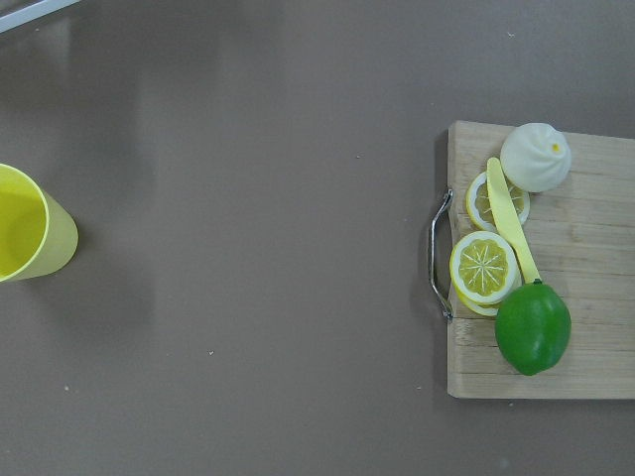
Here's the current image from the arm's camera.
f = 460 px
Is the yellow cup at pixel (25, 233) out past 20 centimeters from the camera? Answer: Yes
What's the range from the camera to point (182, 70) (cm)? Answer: 39.9 centimeters
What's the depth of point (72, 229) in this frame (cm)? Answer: 35.5 centimeters
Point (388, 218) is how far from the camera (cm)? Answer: 40.8 centimeters
